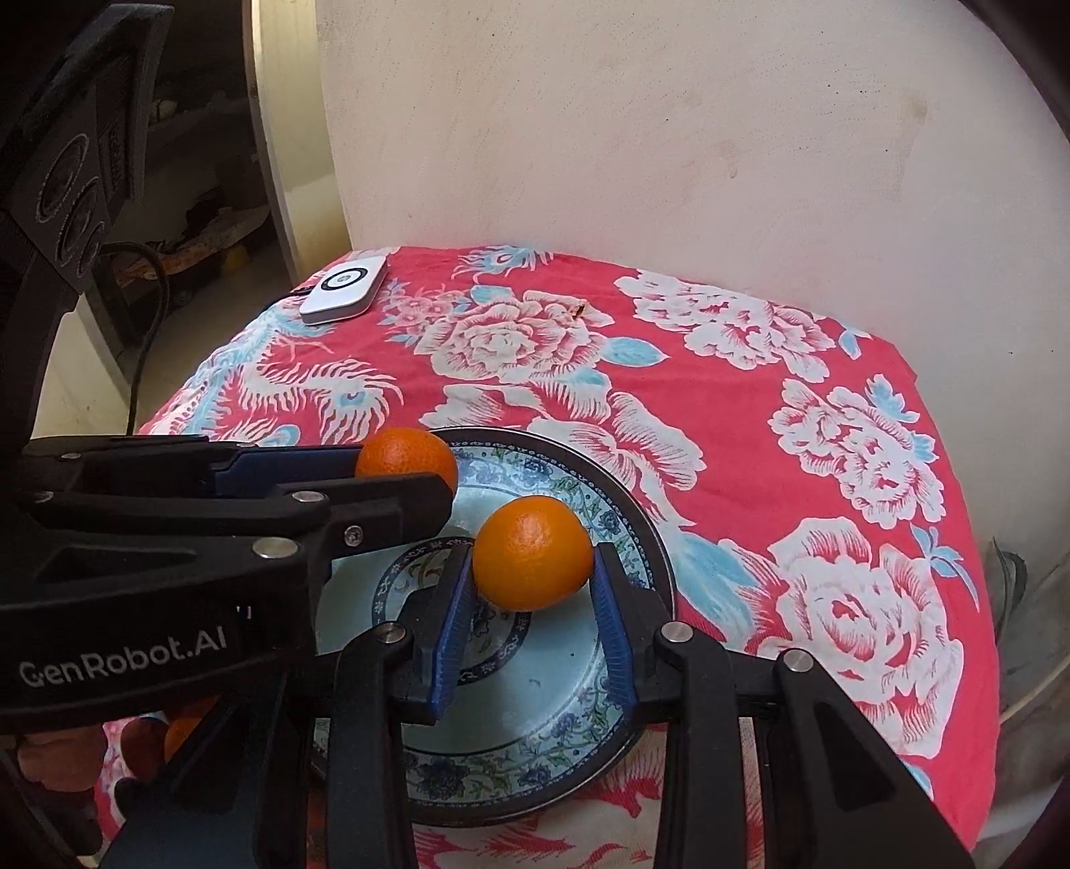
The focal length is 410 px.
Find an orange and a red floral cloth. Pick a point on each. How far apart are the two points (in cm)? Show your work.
Orange: pixel (533, 553), depth ≈ 10.3 cm
Red floral cloth: pixel (774, 438), depth ≈ 18.8 cm
Difference across the image ≈ 12.8 cm
Depth difference = 18.8 − 10.3 = 8.5 cm
Straight-line distance = √(difference across the image² + depth difference²) = √(12.8² + 8.5²) = 15.4 cm
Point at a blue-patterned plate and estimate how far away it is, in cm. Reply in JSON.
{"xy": [529, 728], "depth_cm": 10.3}
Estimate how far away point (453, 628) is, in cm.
8.4
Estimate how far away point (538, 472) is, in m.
0.165
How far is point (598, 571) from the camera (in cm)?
10.6
